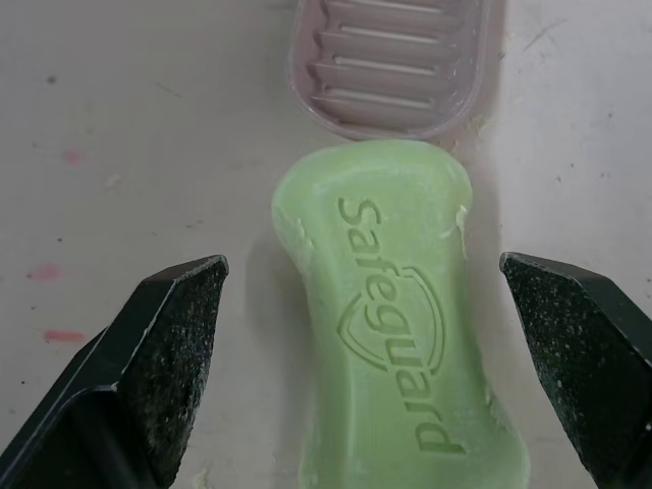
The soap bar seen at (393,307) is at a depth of 0.084 m.
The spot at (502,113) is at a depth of 0.122 m.
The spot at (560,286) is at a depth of 0.077 m.
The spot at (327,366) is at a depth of 0.084 m.
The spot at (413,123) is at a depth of 0.120 m.
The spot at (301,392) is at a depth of 0.103 m.
